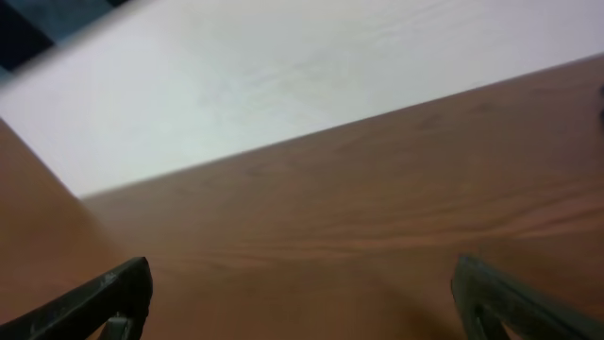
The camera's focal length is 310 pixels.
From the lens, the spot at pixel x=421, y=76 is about 53.2 cm away.
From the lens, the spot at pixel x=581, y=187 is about 28.6 cm away.
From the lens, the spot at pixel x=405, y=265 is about 29.3 cm away.
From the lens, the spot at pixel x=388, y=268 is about 29.7 cm away.
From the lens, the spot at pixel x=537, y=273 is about 23.9 cm away.
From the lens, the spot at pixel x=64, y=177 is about 93.0 cm away.
